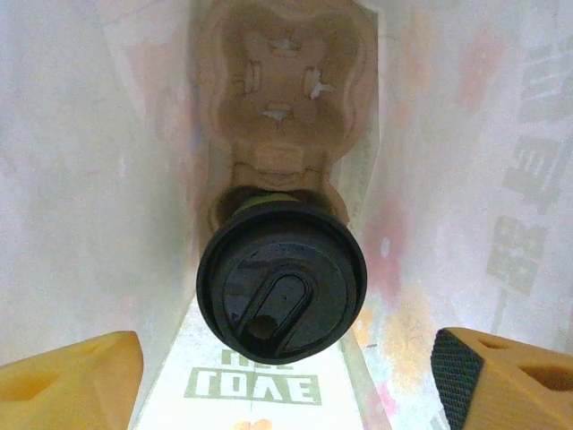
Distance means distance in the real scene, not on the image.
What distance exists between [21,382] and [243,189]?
0.175 metres

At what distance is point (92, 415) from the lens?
71 millimetres

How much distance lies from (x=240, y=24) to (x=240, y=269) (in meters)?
0.139

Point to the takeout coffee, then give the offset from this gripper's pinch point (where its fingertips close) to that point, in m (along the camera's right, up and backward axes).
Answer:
[283, 282], offset (-0.001, 0.003, -0.078)

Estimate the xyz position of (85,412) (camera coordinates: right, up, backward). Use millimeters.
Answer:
(-39, -39, -69)

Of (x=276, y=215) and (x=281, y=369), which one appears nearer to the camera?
(x=276, y=215)

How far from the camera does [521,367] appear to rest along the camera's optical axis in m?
0.069

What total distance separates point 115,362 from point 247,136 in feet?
0.558

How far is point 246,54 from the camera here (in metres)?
0.212

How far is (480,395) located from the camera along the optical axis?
0.073 meters

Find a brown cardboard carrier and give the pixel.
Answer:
(283,81)

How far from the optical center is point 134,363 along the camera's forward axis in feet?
0.296

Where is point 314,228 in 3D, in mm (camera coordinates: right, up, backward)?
(15, -6, -168)

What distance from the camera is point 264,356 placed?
0.179 meters

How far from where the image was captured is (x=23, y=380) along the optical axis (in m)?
0.070

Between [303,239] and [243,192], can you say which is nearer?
[303,239]

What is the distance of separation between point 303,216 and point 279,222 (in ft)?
0.040

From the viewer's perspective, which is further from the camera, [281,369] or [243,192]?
[243,192]

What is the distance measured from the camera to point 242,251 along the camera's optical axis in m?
0.163
